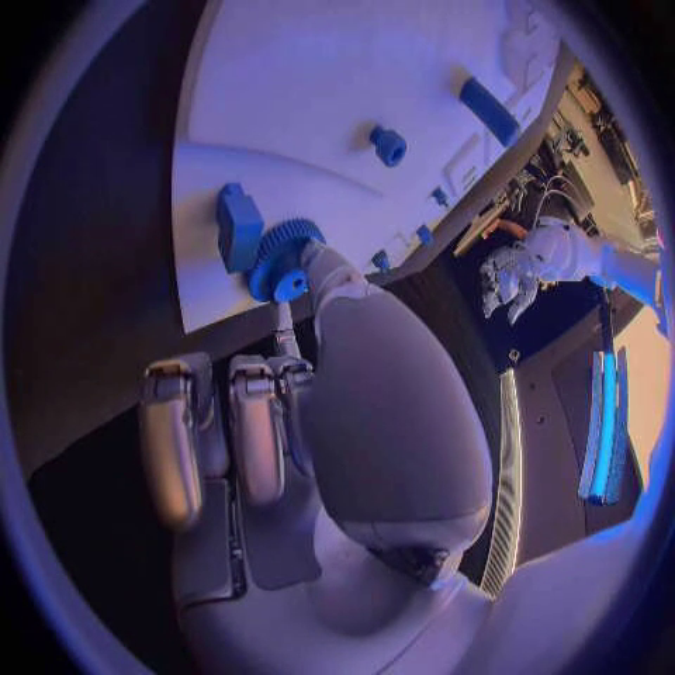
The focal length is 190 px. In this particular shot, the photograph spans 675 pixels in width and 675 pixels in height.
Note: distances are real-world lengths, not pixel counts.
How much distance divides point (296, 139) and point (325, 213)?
0.065 meters

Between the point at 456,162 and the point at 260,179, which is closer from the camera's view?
the point at 260,179

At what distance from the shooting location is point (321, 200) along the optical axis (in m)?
0.107

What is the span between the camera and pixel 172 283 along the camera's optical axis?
0.087m

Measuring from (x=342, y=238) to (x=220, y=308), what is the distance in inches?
4.41

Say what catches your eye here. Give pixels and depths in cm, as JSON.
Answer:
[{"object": "gear", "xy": [287, 260], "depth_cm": 11.6}, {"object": "blue block", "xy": [236, 224], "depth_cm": 5.7}]

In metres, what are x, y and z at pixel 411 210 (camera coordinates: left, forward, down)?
(-0.093, 0.193, -0.120)

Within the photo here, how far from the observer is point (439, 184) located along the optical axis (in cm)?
17.6

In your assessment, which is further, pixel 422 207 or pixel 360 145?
pixel 422 207

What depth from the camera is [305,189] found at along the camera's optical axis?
9.3 cm

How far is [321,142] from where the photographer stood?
63mm

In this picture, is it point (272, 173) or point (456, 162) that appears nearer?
point (272, 173)

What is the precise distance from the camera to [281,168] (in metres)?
0.074

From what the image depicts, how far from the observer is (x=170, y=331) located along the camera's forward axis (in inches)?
4.45

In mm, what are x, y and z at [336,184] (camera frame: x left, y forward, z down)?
(-3, 103, -75)

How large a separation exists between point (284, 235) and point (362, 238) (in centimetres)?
10.3

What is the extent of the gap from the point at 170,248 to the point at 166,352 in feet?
0.295

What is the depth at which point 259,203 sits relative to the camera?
82mm
